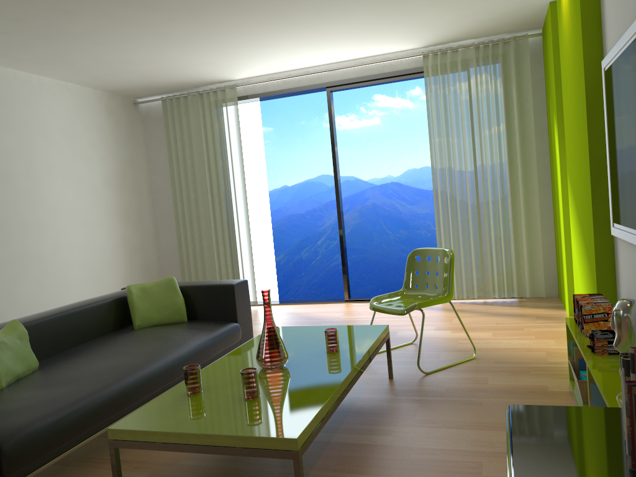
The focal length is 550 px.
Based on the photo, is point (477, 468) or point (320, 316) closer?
point (477, 468)

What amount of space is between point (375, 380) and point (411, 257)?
3.40 ft

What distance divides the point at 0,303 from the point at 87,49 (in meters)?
2.32

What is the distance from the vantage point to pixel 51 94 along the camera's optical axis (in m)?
5.49

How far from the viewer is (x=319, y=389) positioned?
94.8 inches

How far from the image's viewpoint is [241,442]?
2.00m

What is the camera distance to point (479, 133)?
18.1 ft

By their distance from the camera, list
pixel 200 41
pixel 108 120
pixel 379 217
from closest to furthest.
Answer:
pixel 200 41, pixel 108 120, pixel 379 217

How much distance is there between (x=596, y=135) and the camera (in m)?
3.10

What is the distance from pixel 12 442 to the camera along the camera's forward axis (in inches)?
86.0

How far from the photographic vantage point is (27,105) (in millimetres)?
5197

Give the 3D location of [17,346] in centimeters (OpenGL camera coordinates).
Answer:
(-162, -58, -297)

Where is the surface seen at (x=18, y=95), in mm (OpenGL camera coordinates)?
(-2775, 1323, -5112)

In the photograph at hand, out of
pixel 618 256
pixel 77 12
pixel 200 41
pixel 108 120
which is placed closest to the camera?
pixel 618 256

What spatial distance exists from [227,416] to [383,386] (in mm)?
1431

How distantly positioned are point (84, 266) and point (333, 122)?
3095mm

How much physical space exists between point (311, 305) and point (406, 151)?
662cm

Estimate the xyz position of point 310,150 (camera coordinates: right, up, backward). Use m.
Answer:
(-0.16, 1.97, -12.33)

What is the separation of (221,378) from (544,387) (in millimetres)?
1816

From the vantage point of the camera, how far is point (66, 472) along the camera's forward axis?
8.53ft

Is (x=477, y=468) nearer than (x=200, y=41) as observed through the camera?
Yes

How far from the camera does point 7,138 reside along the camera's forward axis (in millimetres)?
4956

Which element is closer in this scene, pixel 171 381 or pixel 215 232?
pixel 171 381
